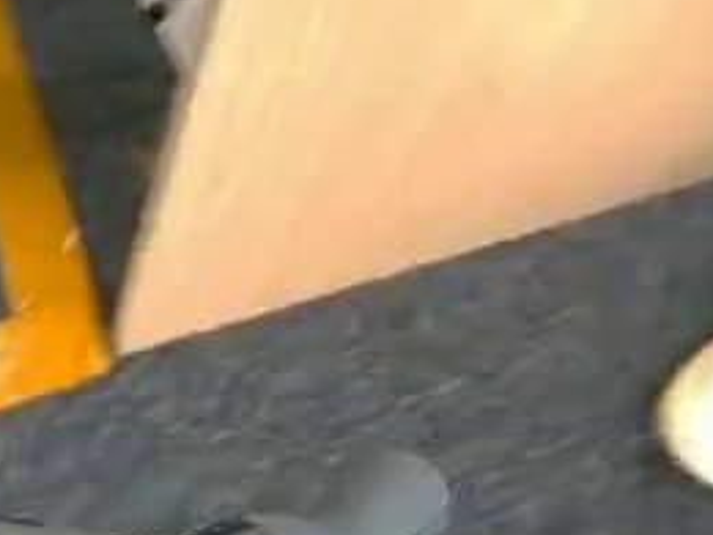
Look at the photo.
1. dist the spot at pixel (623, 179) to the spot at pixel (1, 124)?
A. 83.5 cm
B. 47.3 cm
B
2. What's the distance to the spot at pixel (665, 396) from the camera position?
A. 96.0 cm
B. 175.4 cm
A
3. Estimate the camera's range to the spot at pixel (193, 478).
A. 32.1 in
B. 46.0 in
A
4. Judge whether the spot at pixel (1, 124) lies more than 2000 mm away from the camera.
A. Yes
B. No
B
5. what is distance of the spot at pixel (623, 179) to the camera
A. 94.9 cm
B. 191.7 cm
A
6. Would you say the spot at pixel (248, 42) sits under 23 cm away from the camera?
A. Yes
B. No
B
